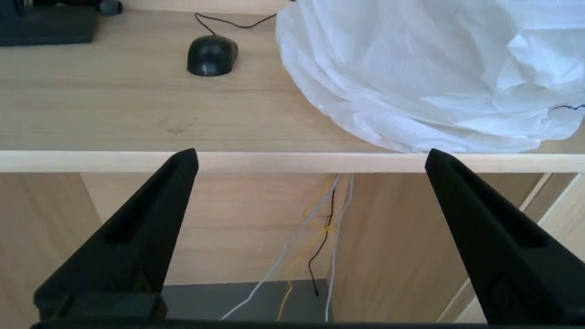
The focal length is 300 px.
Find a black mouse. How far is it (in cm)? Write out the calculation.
Location: (212, 55)
Edge pixels: (187, 55), (237, 55)
Size in the image = 237 - 187 = 50 px
True size: about 5.4 cm
Depth = focal length * true size / size in the image = 300 * 5.4 / 50 = 32.4 cm
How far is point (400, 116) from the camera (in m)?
0.216
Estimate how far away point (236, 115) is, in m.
0.257
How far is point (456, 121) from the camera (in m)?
0.204
